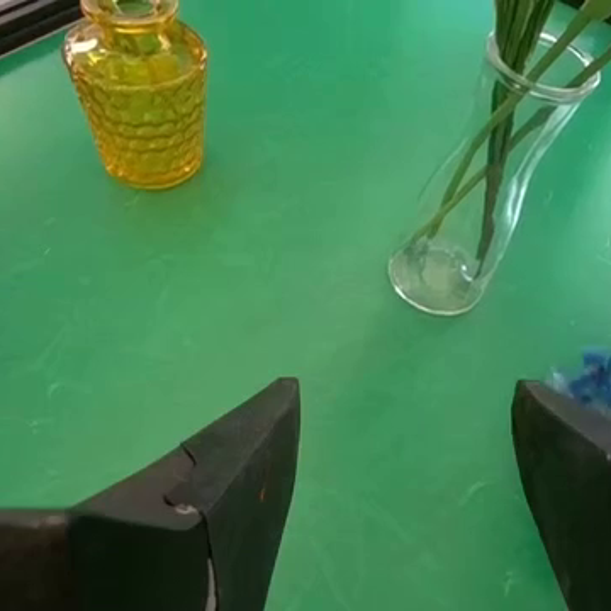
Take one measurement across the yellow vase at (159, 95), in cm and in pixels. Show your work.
Real span ≈ 6.6 cm
Edges: (78, 95), (206, 95)
Span in pixels = 206 − 78 = 128 px
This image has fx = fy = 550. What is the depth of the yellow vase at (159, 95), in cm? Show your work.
Distance = focal length × real span / span in pixels = 550 × 6.6 / 128 = 28.4 cm
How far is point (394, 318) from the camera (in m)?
0.318
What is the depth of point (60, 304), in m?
0.287
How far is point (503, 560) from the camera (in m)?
0.251
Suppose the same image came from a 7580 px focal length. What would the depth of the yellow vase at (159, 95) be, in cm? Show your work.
Distance = focal length × real span / span in pixels = 7580 × 6.6 / 128 = 390.8 cm
